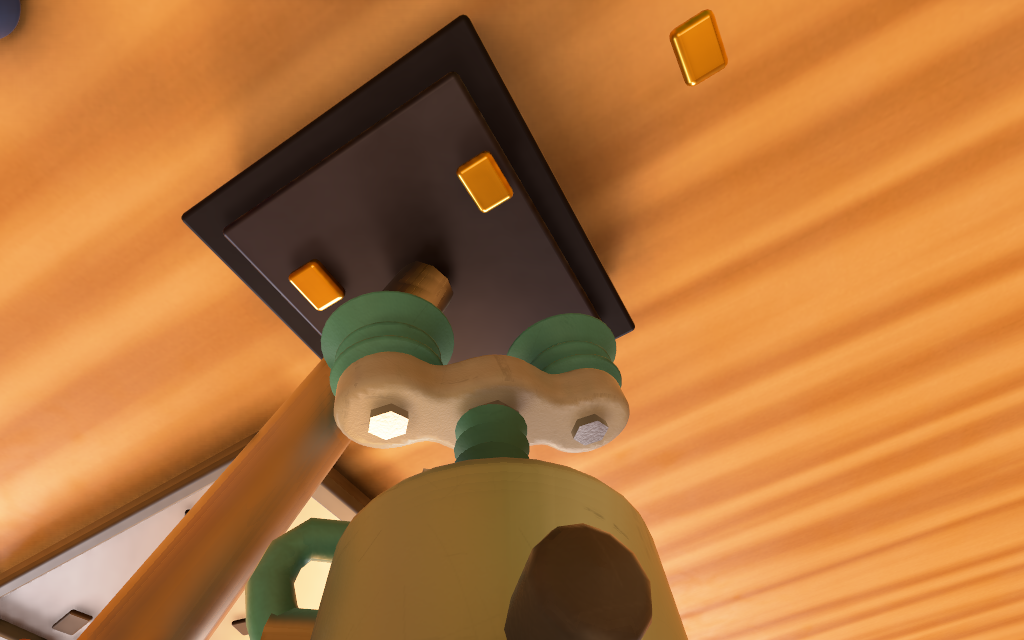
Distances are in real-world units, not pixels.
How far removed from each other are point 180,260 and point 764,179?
0.253 metres

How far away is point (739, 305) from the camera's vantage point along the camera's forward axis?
0.236 meters

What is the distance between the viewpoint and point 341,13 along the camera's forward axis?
16.7cm

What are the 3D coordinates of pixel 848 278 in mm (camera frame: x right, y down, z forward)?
(162, -20, 232)

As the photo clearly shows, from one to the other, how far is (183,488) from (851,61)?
0.359 meters

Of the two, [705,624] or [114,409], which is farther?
[705,624]

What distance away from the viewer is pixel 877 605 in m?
0.387

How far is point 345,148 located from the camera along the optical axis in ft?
0.468

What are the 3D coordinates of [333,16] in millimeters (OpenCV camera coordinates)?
(-62, -105, 167)

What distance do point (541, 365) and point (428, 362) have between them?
3.1 centimetres

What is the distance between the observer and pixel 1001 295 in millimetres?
242

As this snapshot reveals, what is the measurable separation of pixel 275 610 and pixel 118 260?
209mm

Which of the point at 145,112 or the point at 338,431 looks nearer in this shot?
the point at 338,431

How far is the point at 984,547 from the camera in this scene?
0.354 metres

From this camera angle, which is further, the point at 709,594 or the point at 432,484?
the point at 709,594

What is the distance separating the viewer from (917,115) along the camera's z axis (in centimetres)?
19.5

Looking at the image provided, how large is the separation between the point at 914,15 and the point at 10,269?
0.375 metres

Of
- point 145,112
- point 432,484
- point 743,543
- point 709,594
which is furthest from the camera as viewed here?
point 709,594

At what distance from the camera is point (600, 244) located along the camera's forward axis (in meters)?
0.216

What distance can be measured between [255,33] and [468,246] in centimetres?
10.7

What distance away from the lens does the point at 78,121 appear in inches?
7.06

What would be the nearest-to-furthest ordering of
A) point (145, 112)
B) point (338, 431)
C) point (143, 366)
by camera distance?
point (338, 431) → point (145, 112) → point (143, 366)

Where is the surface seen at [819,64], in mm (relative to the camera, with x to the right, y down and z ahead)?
(117, -97, 184)
